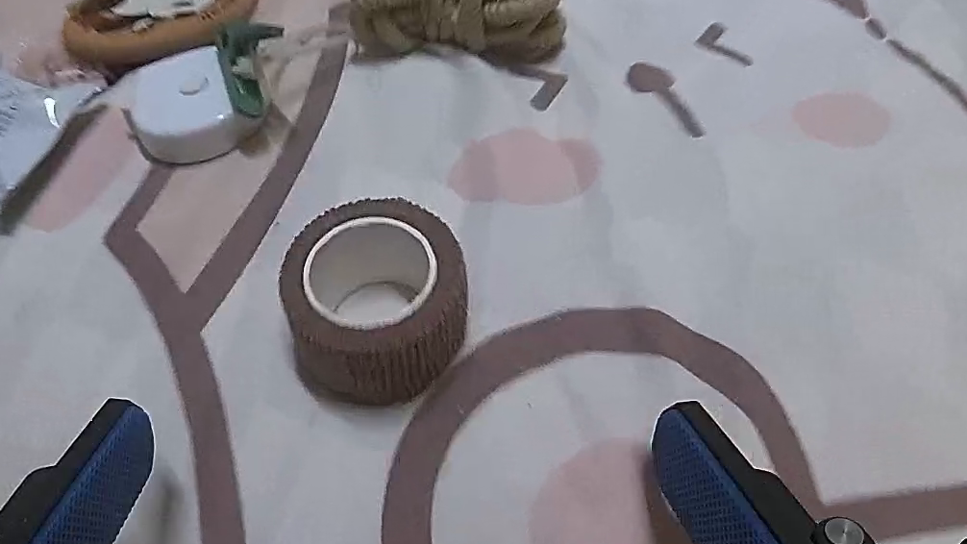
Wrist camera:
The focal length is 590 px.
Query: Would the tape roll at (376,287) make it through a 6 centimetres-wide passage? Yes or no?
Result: yes
